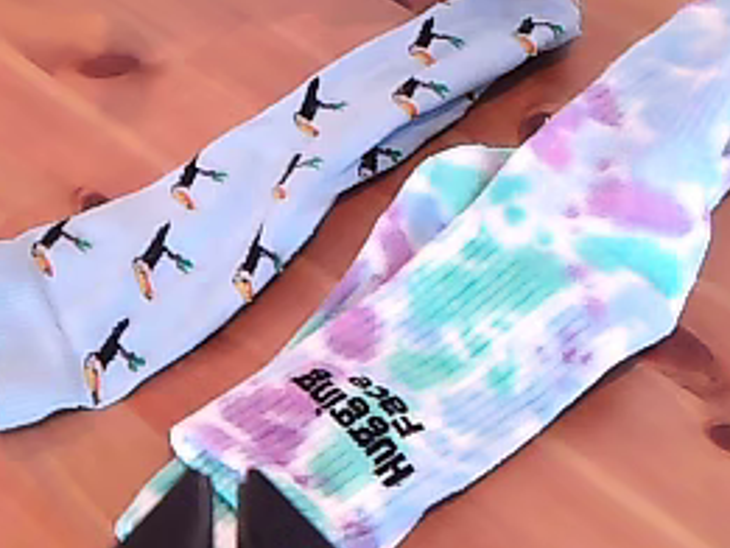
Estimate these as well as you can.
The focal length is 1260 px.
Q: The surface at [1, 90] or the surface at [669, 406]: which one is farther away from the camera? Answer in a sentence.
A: That would be the surface at [1, 90].
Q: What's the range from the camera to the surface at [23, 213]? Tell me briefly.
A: Around 489 mm.
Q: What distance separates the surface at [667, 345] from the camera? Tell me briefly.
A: 468 mm.
